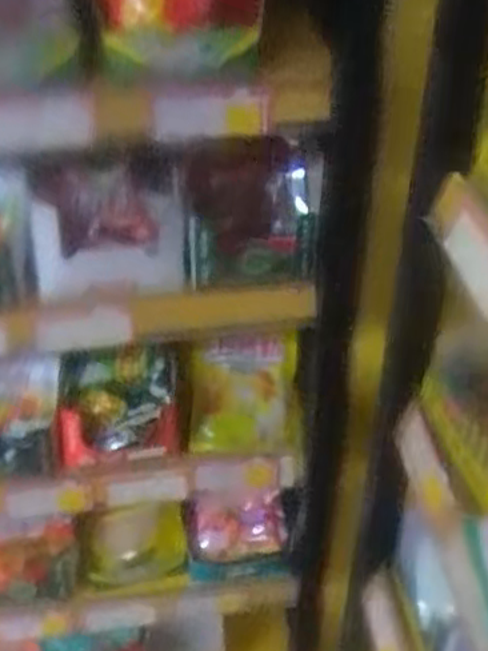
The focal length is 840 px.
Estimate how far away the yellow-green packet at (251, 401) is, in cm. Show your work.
Endpoints: (244, 335), (244, 454)
Real size ≈ 13.4 cm
Size in pixels = 454 - 335 = 119 px
Distance = focal length · real size / size in pixels = 840 · 13.4 / 119 = 94.6 cm
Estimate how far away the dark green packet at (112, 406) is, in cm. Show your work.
Endpoints: (120, 348), (120, 461)
Real size ≈ 11.9 cm
Size in pixels = 461 - 348 = 113 px
Distance = focal length · real size / size in pixels = 840 · 11.9 / 113 = 88.5 cm
